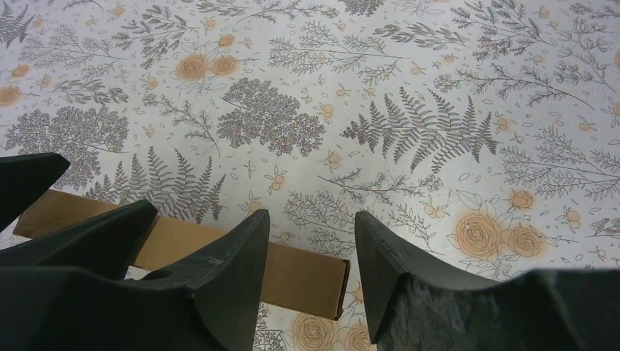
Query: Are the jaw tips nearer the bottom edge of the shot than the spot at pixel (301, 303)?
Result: no
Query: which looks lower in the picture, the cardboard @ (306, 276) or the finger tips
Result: the cardboard @ (306, 276)
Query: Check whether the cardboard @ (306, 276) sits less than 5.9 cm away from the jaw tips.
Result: yes
